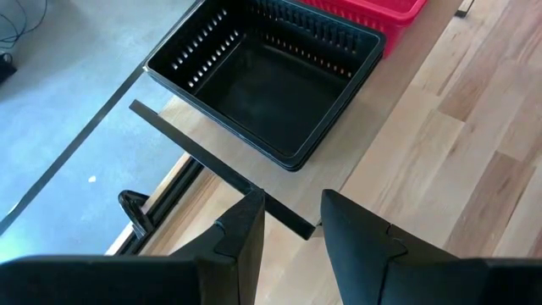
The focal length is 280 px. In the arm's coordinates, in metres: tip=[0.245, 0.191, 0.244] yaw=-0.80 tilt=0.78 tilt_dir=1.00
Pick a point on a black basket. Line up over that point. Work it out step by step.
Black basket: at (267, 80)
Where the gripper would land: (315, 229)
Error right in the picture: about -0.038 m
Error up in the picture: about 0.143 m
Picture right, in the arm's axes = (cos(yaw), sin(yaw)) = (cos(-0.80), sin(-0.80)) = (0.697, -0.717)
Picture up, in the arm's axes = (-sin(yaw), cos(yaw)) = (0.717, 0.697)
Move = error right * picture right + error up * picture up = -0.038 * (0.697, -0.717) + 0.143 * (0.717, 0.697) = (0.076, 0.127) m
New position = tip + move = (0.245, 0.191) + (0.076, 0.127) = (0.321, 0.318) m
Distance to move = sqrt(0.076^2 + 0.127^2) = 0.148 m
Lined up before the move (within 0.02 m)? 0.148 >= 0.02, so no
